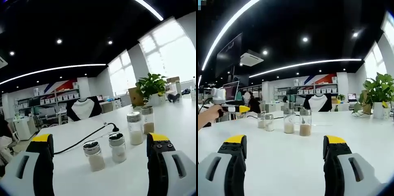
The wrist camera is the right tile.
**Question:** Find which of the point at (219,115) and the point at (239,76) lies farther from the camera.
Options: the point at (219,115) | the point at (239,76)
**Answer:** the point at (239,76)

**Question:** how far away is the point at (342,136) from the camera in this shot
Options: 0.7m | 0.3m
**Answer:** 0.3m

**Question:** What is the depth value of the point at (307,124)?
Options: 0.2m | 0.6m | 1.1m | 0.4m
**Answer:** 0.4m

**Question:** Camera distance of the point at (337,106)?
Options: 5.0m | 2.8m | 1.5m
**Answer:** 2.8m

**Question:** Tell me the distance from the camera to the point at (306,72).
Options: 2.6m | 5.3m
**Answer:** 5.3m

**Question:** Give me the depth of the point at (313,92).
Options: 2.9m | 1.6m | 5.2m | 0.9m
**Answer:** 5.2m

